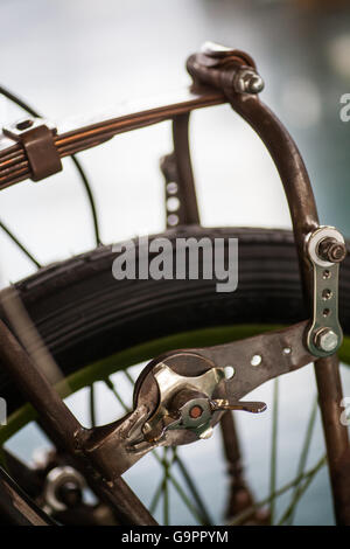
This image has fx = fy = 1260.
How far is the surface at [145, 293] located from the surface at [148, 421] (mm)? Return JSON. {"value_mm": 132}
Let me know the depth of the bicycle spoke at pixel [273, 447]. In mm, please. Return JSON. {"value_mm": 1196}
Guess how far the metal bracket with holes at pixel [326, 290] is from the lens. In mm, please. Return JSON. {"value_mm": 860}
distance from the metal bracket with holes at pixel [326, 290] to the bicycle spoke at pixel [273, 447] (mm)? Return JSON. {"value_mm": 369}
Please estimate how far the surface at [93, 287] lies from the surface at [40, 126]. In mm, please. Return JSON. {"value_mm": 130}
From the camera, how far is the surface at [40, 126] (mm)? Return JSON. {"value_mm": 844}
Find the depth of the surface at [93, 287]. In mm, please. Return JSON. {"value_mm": 908}
